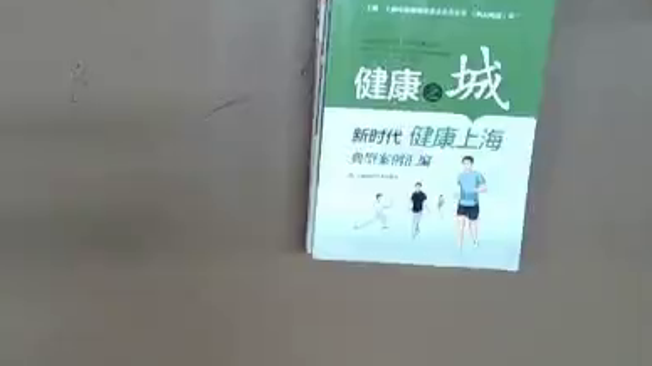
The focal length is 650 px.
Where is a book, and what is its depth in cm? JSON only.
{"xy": [431, 51], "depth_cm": 50.9}
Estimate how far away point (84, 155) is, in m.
0.565
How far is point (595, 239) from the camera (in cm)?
58.1
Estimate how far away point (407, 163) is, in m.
0.527
